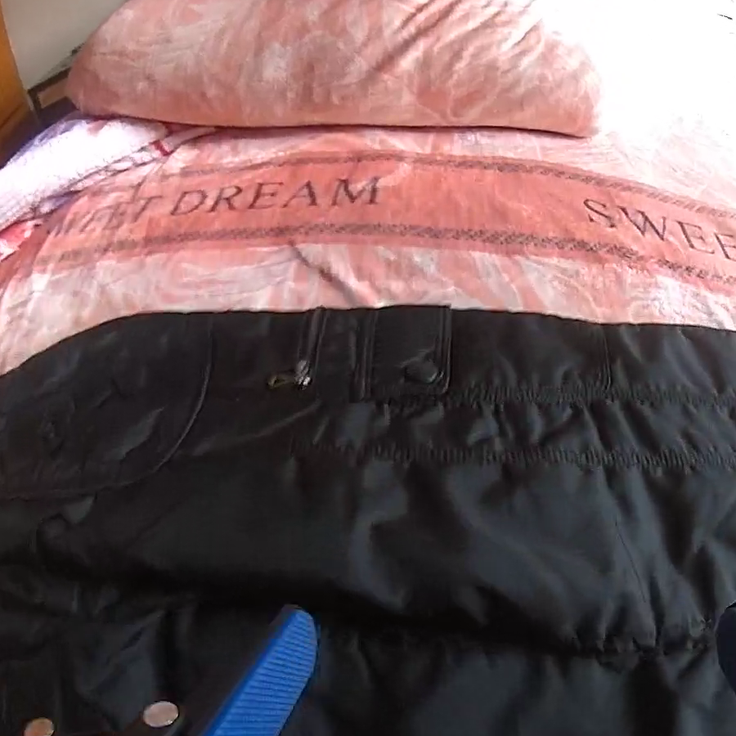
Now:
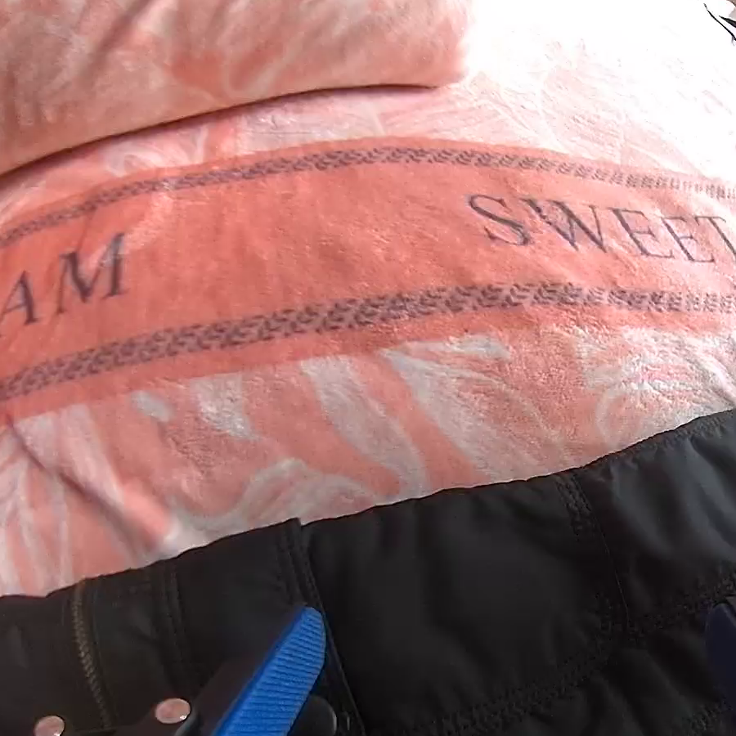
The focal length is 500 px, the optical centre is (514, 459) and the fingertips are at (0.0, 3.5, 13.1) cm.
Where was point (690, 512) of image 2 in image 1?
[666, 355]
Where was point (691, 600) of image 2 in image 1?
[653, 393]
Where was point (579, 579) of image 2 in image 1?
[586, 361]
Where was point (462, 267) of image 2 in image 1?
[569, 229]
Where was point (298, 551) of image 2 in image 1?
[446, 314]
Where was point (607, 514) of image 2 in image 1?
[613, 339]
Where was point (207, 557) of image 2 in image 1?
[396, 309]
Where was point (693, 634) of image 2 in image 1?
[650, 411]
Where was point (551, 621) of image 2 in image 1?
[564, 368]
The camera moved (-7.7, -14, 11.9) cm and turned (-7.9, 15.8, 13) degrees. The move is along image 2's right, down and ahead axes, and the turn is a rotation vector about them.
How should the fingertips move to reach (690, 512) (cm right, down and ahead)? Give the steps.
Same point in image 1: (666, 355)
Lens distortion: small
With the camera's turn undone = (666, 355) rotated by (7.9, -15.8, -13) degrees = (493, 269)
Parallax in y = 269 − 512 = -243 px
Pixels from centre = 269 − 459 = -190 px
Depth = (focal length × move down − pixels from centre × move ahead) ÷ parallax = (500 × (-14) − (-190) × 11.9) ÷ (-243) = (-7000 − (-2261)) ÷ (-243) = -4739 ÷ (-243) = 19.5 cm
Right of the camera ≈ 7.2 cm
Down from the camera ≈ 2.2 cm
From the fingertips = (right, down, depth) − fingertips = (7.2, 2.2, 19.5) − (0.0, 3.5, 13.1) = (7.2, -1.3, 6.4) cm
Between the fingers? no
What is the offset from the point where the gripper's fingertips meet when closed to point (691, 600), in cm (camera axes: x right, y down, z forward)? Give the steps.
Same point in image 1: (653, 393)
Lens distortion: significant, but it mostly cancels in the depth
With the camera's turn undone = (653, 393) rotated by (7.9, -15.8, -13) degrees = (489, 310)
Parallax in y = 310 − 600 = -290 px
Pixels from centre = 310 − 459 = -149 px
Depth = (focal length × move down − pixels from centre × move ahead) ÷ parallax = (500 × (-14) − (-149) × 11.9) ÷ (-290) = (-7000 − (-1773.1)) ÷ (-290) = -5226.9 ÷ (-290) = 18.0 cm
Right of the camera ≈ 6.9 cm
Down from the camera ≈ 5.5 cm
From the fingertips = (right, down, depth) − fingertips = (6.9, 5.5, 18.0) − (0.0, 3.5, 13.1) = (6.9, 2.0, 4.9) cm
Between the fingers? no
